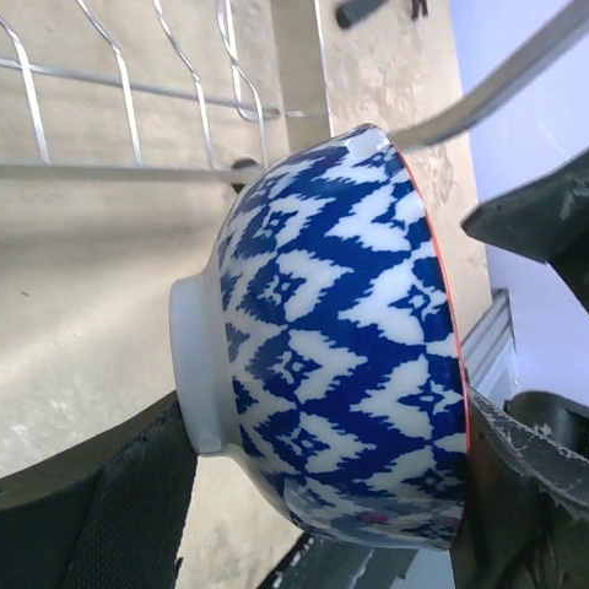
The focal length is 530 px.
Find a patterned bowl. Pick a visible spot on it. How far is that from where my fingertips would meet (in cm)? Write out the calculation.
Where the fingertips would meet: at (328, 389), depth ≈ 14.8 cm
Patterned bowl: at (317, 349), depth ≈ 9.7 cm
Forward = object depth - fingertip depth = 9.7 - 14.8 = -5.1 cm
Right of the fingertips ≈ 0.1 cm
Down from the fingertips ≈ -1.6 cm
Total distance = sqrt(forward^2 + right^2 + down^2) = sqrt((-5.1)^2 + 0.1^2 + (-1.6)^2) = 5.3 cm
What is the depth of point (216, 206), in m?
0.307
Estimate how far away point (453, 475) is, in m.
0.101
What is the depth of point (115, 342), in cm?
25.2
